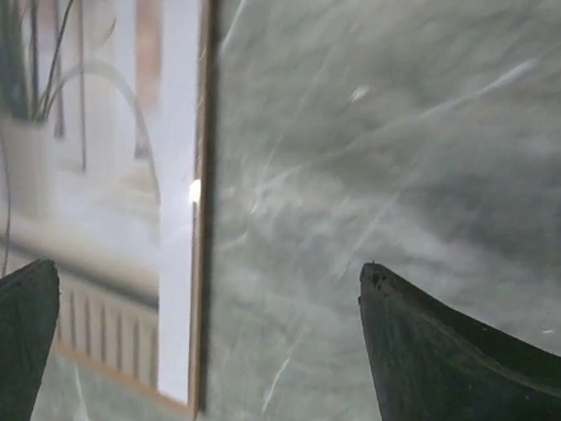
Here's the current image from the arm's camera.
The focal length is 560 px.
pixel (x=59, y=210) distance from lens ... 24.3 centimeters.
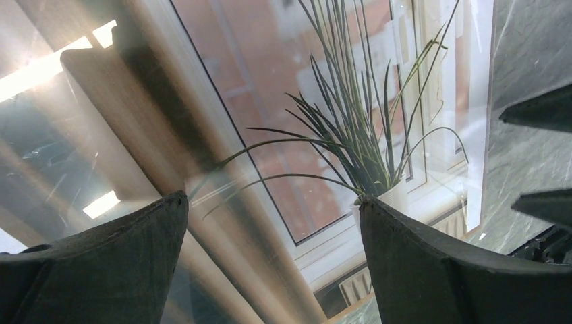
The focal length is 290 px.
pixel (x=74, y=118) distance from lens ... 12.1 centimeters.
